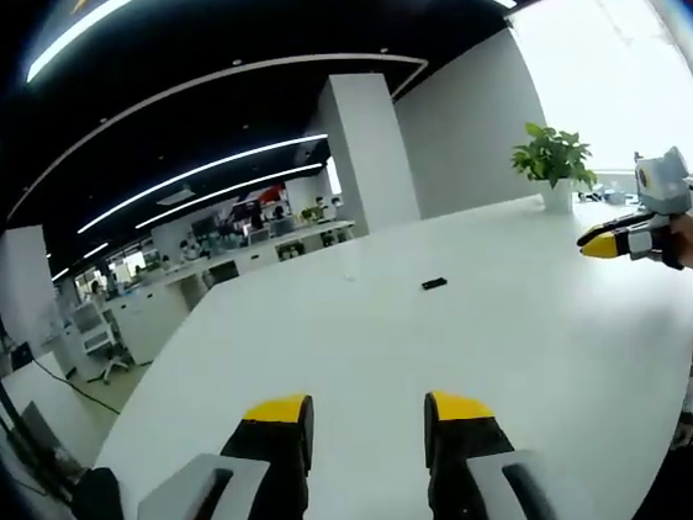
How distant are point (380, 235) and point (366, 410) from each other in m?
0.898

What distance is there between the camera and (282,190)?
16.966 feet

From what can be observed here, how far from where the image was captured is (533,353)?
0.605 ft

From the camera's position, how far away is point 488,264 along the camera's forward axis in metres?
0.434

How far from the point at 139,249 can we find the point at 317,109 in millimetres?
4758

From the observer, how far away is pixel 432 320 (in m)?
0.305

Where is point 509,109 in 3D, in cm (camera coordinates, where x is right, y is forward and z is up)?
(165.7, 199.7, 161.6)

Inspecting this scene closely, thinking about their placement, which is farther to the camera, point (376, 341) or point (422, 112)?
point (422, 112)

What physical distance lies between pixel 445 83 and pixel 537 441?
3649mm

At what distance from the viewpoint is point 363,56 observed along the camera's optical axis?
2.295 metres

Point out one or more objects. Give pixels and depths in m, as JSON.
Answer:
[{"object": "white table", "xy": [361, 337], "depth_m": 0.314}, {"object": "potted plant", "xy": [550, 162], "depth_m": 0.708}, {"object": "small black buckle", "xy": [434, 285], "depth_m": 0.407}]

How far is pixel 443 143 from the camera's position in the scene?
310.6 centimetres

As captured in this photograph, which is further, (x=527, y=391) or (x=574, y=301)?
(x=574, y=301)

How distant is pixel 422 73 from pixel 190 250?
4963mm

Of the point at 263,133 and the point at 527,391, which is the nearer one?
the point at 527,391

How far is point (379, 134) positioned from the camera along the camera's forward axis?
280.7cm

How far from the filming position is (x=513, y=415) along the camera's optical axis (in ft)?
0.436

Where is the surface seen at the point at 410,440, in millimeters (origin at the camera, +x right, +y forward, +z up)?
(43, 147, -125)
